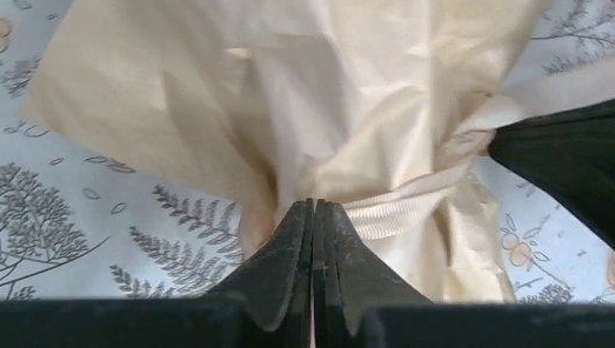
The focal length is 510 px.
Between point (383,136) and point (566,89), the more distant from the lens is point (566,89).
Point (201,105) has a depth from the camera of 16.7 centimetres.
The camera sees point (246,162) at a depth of 17.5 centimetres.
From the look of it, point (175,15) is 14.4 centimetres from the camera.
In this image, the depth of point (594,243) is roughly 27.0 centimetres.
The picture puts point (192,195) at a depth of 21.8 centimetres.
